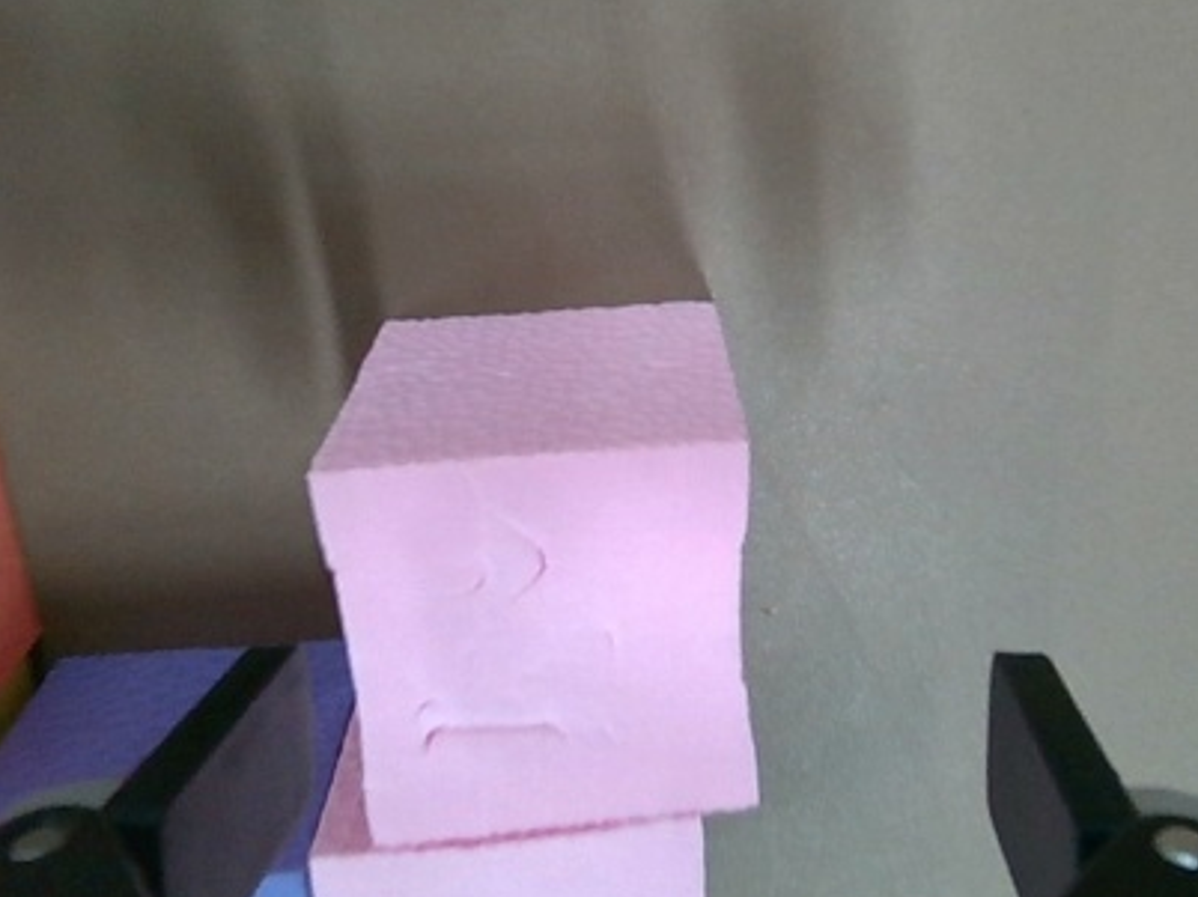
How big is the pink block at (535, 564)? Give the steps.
Real size ≈ 8.1 cm
Endpoints: (517, 316), (556, 827)
Size in the image = √((556 - 517)² + (827 - 316)²) = 512 px
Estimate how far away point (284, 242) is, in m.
0.200
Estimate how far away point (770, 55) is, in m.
0.198
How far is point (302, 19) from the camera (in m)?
0.190
